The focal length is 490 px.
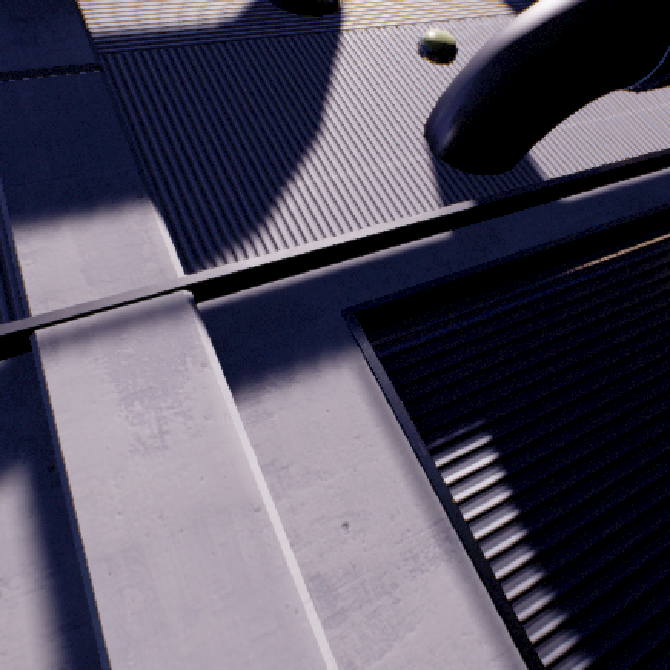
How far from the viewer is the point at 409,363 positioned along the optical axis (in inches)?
156

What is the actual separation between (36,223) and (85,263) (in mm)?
498

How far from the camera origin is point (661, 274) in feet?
15.6

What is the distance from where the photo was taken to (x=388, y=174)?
4.60 metres

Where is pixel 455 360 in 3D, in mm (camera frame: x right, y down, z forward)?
(1018, 208, 4018)

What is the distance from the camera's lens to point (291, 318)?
12.2 feet

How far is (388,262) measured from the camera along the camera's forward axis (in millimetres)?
4079

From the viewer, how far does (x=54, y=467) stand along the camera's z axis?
305 cm

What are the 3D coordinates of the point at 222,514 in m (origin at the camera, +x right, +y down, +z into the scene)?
(-0.61, 0.99, 2.81)

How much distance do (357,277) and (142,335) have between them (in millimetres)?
1643

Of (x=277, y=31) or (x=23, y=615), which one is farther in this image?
(x=277, y=31)

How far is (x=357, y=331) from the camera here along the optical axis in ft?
12.0

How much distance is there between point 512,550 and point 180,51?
18.0 feet

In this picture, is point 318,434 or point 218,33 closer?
point 318,434

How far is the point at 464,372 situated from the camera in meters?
3.97

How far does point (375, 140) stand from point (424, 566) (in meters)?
3.80

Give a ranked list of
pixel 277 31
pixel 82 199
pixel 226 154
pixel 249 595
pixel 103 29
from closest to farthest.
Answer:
pixel 249 595 → pixel 82 199 → pixel 226 154 → pixel 103 29 → pixel 277 31

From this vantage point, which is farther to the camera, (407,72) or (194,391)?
(407,72)

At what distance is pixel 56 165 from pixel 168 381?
2054 millimetres

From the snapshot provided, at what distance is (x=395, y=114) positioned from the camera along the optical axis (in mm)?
5048

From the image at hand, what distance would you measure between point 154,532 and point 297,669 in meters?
1.01

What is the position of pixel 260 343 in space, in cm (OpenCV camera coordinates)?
(-52, 6, 359)

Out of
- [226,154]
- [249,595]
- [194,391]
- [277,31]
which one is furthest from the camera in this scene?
[277,31]
